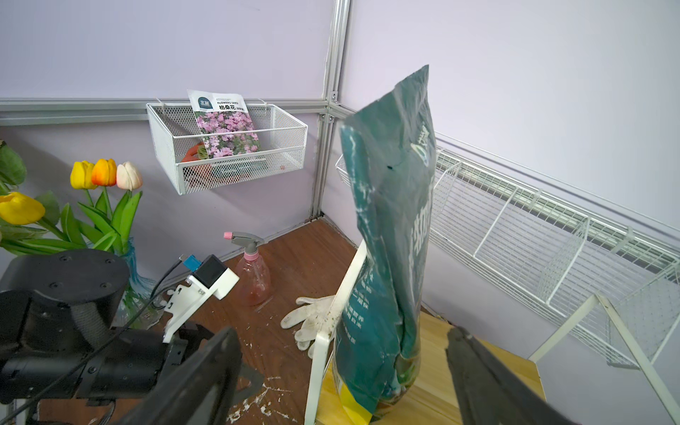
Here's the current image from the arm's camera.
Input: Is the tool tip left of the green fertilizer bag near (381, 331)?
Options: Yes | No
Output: Yes
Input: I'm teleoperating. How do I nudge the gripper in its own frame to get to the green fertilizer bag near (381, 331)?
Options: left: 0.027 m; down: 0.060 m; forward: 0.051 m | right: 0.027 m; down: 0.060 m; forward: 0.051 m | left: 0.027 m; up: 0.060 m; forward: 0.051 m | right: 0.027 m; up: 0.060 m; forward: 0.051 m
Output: right: 0.027 m; down: 0.060 m; forward: 0.051 m
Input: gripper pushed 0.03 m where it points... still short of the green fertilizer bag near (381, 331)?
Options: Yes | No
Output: Yes
